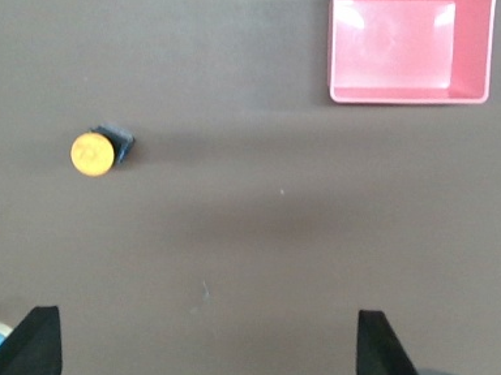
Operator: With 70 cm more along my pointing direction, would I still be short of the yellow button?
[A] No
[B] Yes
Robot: [A]
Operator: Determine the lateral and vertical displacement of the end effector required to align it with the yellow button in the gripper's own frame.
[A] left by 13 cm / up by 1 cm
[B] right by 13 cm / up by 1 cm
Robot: [A]
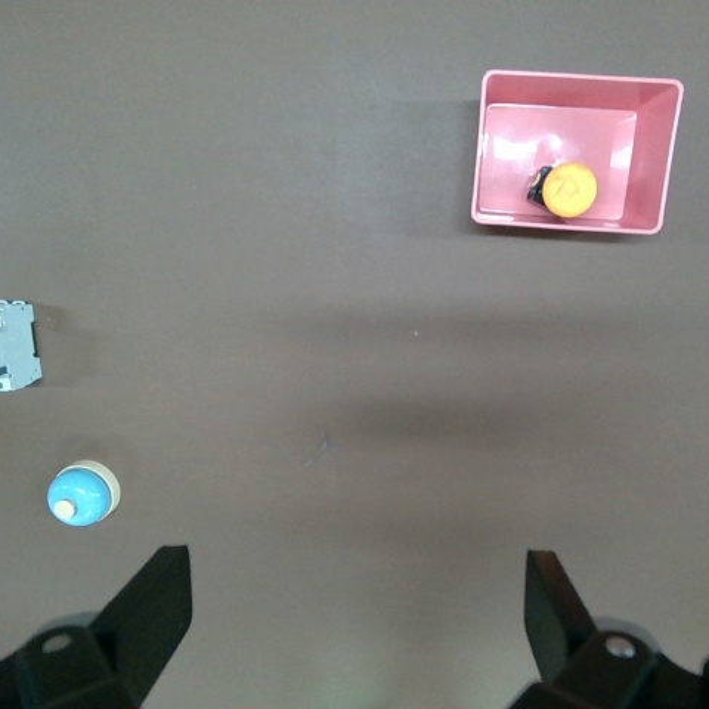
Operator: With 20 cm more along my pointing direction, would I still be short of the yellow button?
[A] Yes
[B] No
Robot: [A]
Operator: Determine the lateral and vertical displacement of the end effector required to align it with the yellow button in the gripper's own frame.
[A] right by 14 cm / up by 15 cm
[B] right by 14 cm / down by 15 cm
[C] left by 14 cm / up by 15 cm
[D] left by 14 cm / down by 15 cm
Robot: [A]
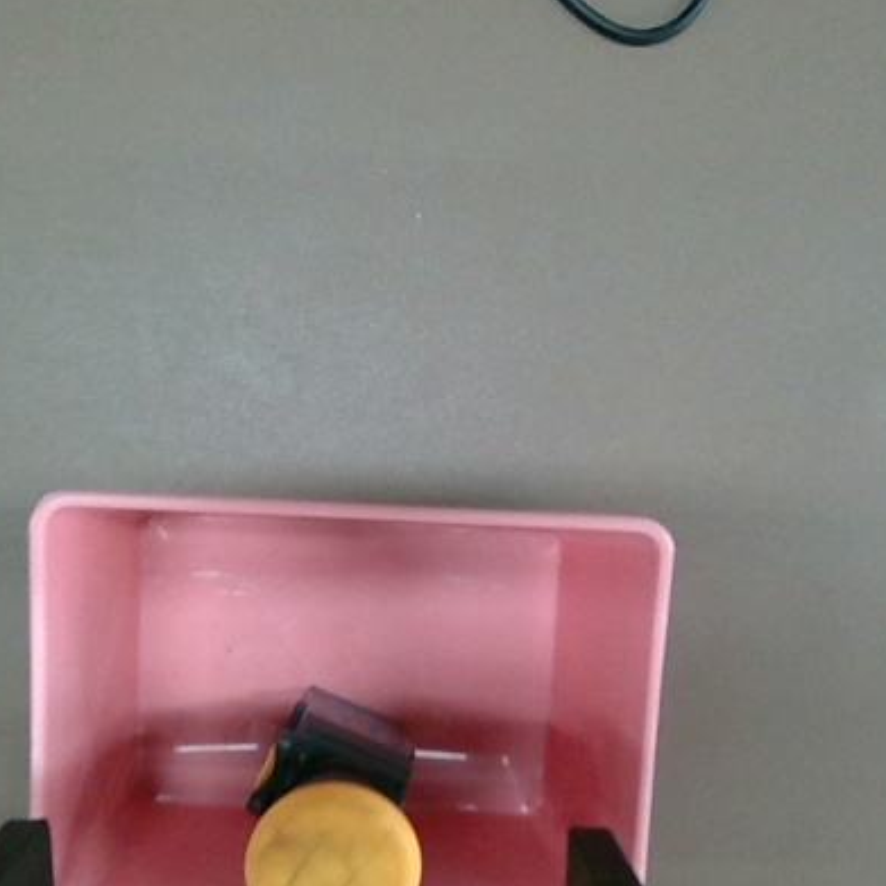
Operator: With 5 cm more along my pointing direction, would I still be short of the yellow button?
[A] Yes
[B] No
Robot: [B]
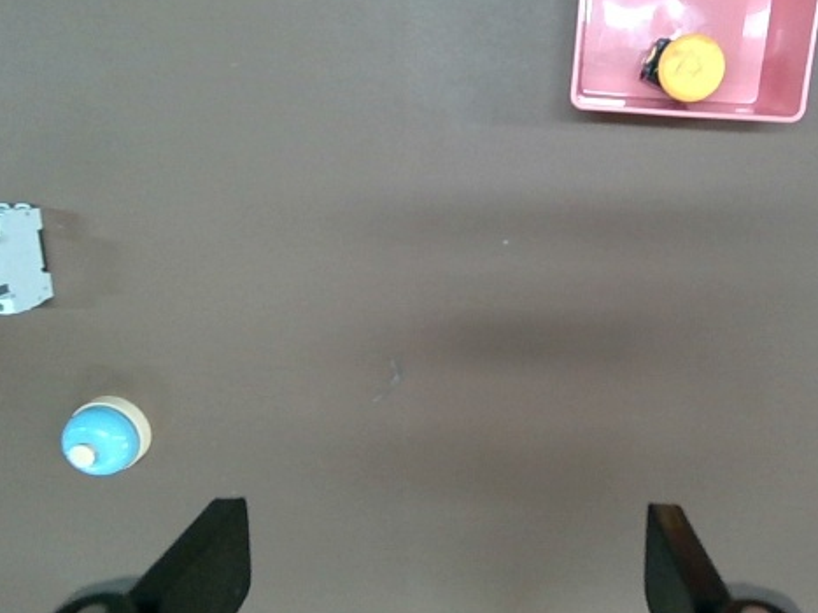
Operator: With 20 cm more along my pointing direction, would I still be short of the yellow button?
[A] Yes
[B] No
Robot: [A]
